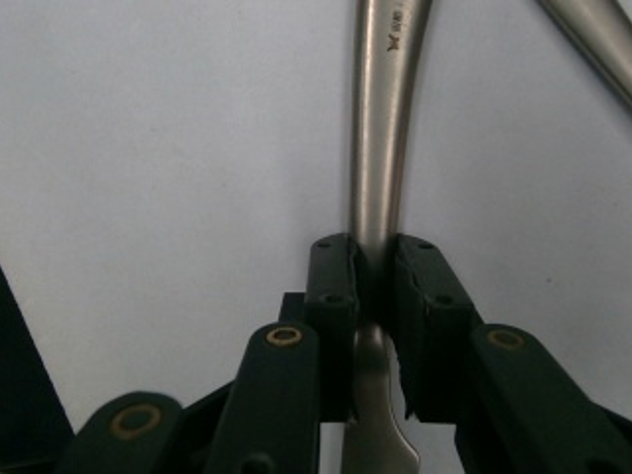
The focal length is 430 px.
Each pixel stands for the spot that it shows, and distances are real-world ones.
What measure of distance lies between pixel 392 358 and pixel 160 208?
2.49 inches

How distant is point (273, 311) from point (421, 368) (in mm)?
47

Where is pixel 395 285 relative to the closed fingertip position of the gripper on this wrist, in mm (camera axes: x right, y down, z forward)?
(4, 3, -27)

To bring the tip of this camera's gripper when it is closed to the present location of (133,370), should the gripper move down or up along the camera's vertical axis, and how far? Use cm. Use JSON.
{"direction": "down", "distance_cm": 2.7}

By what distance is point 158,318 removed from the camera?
0.108m

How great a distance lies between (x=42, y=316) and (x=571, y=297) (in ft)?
0.435

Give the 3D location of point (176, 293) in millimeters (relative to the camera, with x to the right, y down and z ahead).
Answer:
(-34, 14, 106)

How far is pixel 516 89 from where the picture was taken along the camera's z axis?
0.080 m

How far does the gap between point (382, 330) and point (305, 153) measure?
0.044 metres

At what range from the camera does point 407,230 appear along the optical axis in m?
0.086

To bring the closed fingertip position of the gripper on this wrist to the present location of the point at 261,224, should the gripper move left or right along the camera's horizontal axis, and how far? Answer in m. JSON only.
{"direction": "left", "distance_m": 0.025}

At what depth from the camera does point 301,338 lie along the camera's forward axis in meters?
0.067

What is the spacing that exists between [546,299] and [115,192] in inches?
4.29

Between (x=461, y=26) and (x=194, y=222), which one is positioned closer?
(x=461, y=26)

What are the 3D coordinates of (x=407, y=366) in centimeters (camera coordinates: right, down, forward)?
(1.6, 2.3, 7.6)

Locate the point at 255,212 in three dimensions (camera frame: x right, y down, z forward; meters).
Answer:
(-0.014, -0.006, 0.103)

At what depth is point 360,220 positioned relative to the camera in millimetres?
84

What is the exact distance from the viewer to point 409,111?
3.20 inches

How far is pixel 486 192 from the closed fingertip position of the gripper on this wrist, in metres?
0.035

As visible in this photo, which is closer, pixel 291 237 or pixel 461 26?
pixel 461 26

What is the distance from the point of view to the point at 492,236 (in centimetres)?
10.4

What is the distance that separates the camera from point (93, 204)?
0.103m

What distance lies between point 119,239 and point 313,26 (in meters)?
0.067

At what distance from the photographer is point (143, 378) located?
0.110m

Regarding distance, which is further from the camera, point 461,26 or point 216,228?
point 216,228
